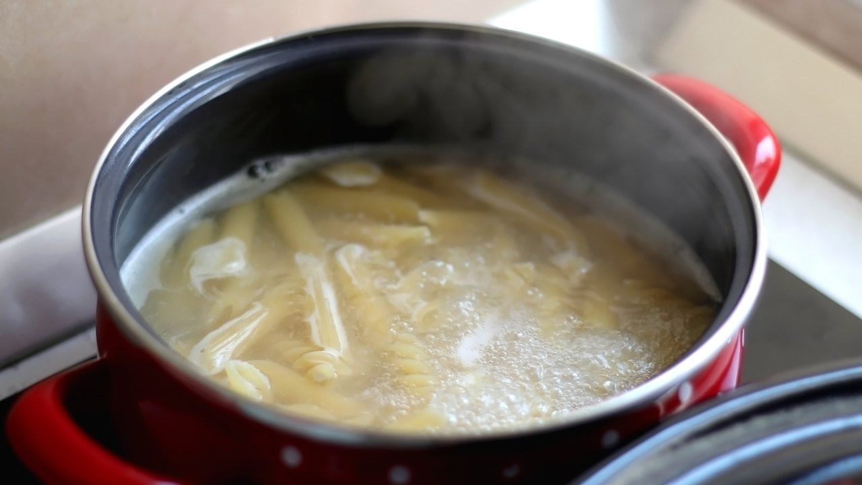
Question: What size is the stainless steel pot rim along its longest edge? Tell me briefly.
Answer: close to 7.2 inches

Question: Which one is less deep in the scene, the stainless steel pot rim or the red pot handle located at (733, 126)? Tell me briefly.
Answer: The stainless steel pot rim is nearer the lens.

